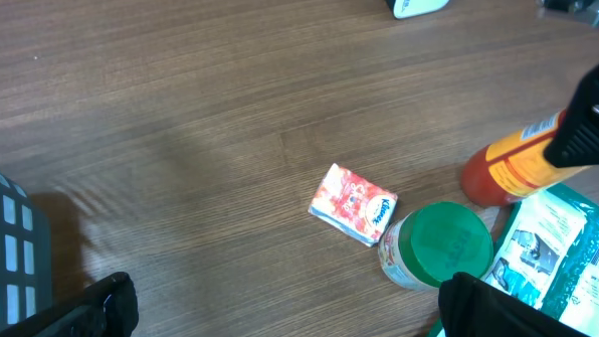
- Given the point at (16,219) and the point at (433,305), return the one farther from the camera.
- The point at (433,305).
- Estimate the camera's range to the point at (353,11).
- Somewhere near 17.5 inches.
- What's the distance between the point at (433,305) and the point at (16,219)?
- Roughly 14.6 inches in a straight line.
- Work out how far the point at (451,189) is from the camera's viewpoint.
- Looks like 14.1 inches.
- In three-dimensional space, how far apart are the point at (451,189) and the point at (353,11)?
- Around 10.5 inches.
- Based on this photo, what's the distance between the point at (392,318) and the point at (81,307)?
- 11.5 inches or so.
- Where along the depth axis is the point at (81,307), counting from the camera?
- Roughly 2.8 inches.
- So how far away from us is the point at (149,273) in this picture?
- About 11.9 inches from the camera.
